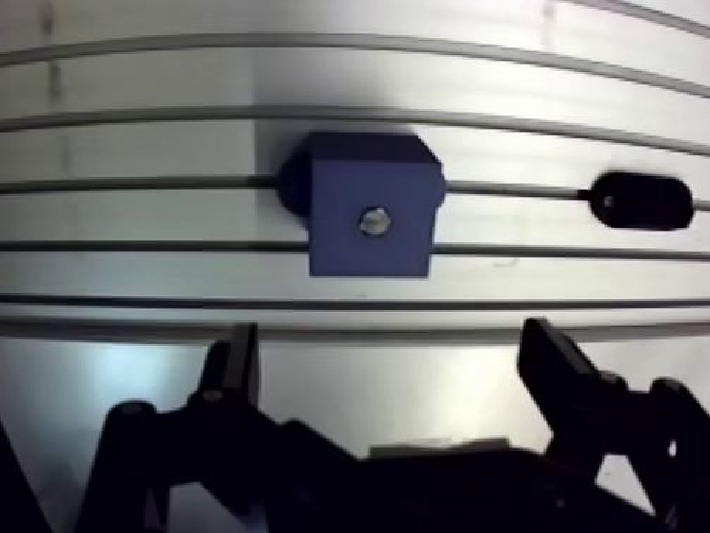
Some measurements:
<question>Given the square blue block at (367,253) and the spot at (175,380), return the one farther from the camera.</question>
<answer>The spot at (175,380).</answer>
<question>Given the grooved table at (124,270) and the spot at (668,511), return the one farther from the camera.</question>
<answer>The grooved table at (124,270).</answer>
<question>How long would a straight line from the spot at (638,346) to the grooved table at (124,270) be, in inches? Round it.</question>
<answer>18 in.</answer>
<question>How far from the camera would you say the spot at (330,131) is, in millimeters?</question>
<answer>361 mm.</answer>
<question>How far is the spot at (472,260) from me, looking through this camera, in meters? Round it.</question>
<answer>0.42 m.</answer>
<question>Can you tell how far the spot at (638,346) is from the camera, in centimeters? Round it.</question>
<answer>47 cm.</answer>
